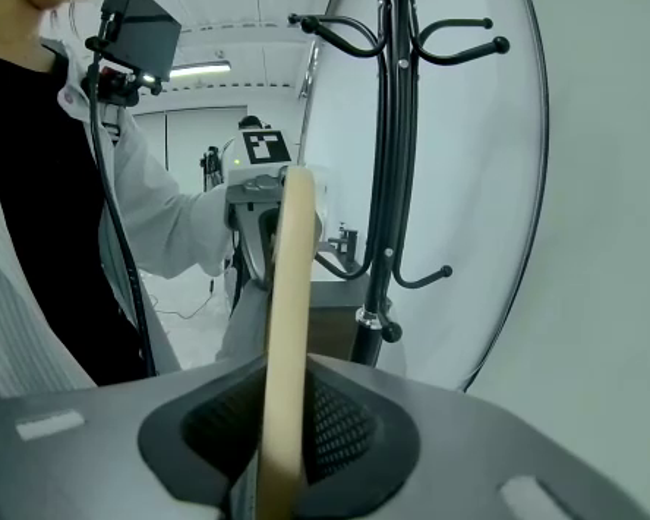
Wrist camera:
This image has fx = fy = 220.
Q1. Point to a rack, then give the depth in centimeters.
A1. (393, 95), 24.5 centimetres

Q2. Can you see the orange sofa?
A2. no

